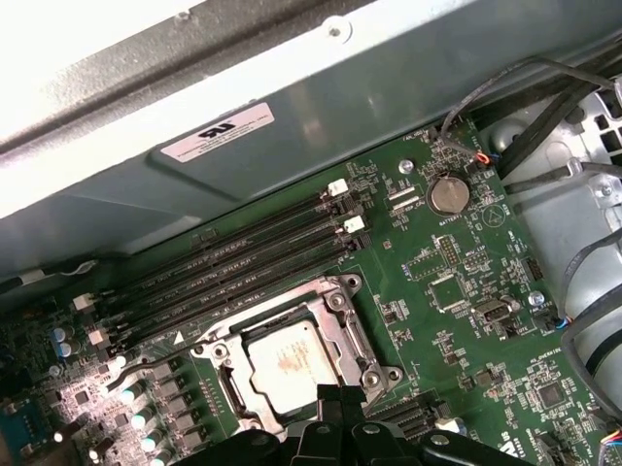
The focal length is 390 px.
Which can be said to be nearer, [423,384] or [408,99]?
[408,99]

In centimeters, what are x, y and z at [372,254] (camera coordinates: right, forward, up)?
(3.4, 21.1, -0.9)

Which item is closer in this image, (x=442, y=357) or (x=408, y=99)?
(x=408, y=99)

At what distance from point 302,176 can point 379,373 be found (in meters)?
0.114

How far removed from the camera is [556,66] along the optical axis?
0.584ft

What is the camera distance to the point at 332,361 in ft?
0.674

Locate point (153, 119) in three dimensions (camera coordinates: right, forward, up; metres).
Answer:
(-0.027, 0.066, 0.021)

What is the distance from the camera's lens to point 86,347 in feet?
0.714

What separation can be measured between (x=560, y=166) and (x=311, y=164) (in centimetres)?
14.8

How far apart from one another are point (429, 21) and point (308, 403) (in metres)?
0.190

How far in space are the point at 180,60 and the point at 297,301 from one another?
6.37 inches

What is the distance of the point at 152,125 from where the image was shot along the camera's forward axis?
6.6 centimetres

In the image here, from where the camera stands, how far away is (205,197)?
6.56 inches

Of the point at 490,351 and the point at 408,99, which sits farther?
the point at 490,351

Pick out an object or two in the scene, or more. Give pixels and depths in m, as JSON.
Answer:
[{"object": "cpu cover", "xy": [334, 303], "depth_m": 0.207}]

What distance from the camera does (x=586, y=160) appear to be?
0.221 m

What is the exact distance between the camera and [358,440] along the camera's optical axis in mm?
103

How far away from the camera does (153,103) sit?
6.6cm
